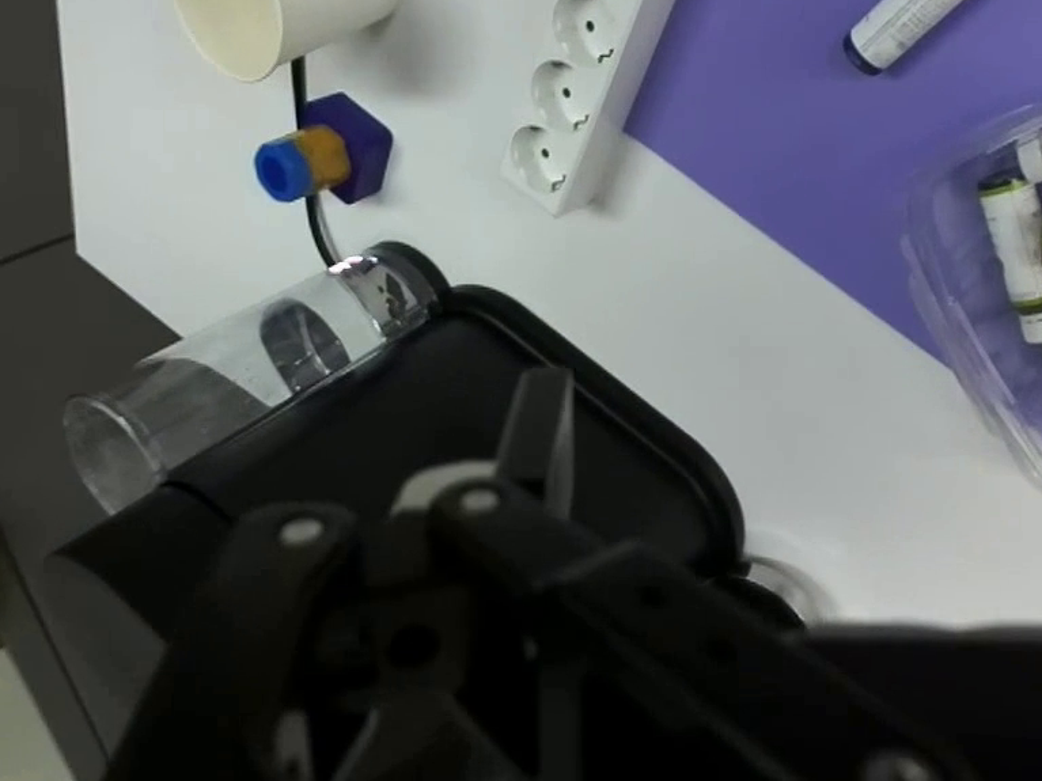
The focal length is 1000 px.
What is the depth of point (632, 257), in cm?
60.8
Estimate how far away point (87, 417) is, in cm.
56.3
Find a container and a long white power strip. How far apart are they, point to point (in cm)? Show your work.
Container: at (256, 361), depth ≈ 62.6 cm
Long white power strip: at (516, 45), depth ≈ 58.8 cm
Offset in the image plane ≈ 25.4 cm
Depth offset = 62.6 - 58.8 = 3.8 cm
Total distance = sqrt(offset in the image plane^2 + depth offset^2) = sqrt(25.4^2 + 3.8^2) = 25.7 cm
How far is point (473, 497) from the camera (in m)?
0.115
